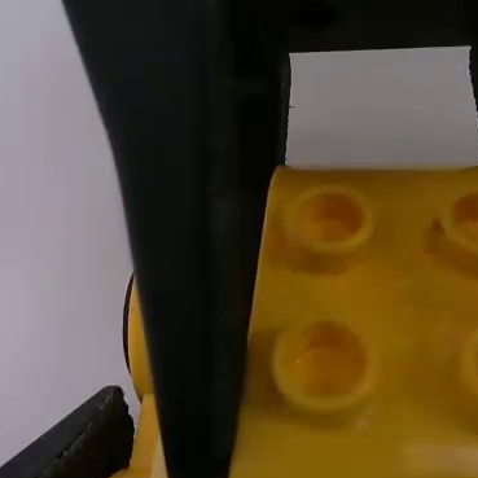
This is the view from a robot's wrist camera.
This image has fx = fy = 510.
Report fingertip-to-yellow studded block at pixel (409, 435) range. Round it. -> roughly 5 cm
